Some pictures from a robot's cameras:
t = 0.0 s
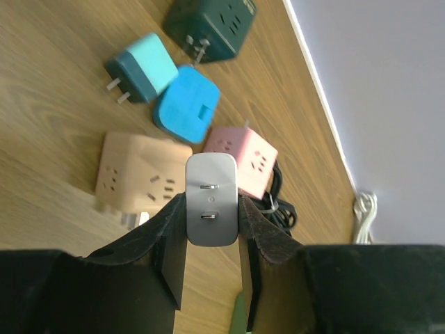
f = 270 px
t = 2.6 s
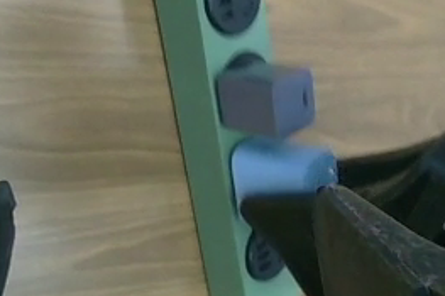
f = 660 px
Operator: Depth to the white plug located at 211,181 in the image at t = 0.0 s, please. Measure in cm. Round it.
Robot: The depth of the white plug located at 211,181 in the image at t = 0.0 s is 13 cm.
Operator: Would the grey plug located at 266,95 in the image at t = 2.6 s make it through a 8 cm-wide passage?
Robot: yes
